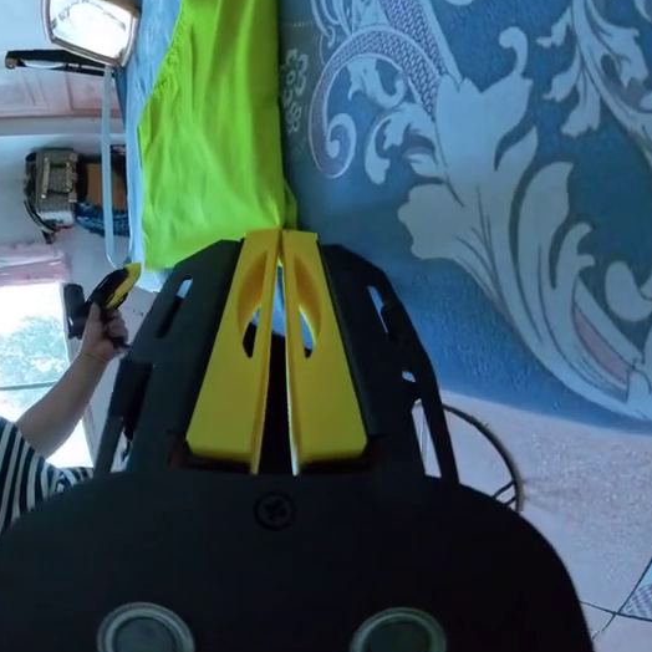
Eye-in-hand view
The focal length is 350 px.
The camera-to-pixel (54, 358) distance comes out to two thousand nine hundred ninety-one millimetres.
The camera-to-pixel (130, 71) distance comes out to nine hundred four millimetres.
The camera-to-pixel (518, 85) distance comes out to eighty-three millimetres.
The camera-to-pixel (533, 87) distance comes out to seventy-nine millimetres.
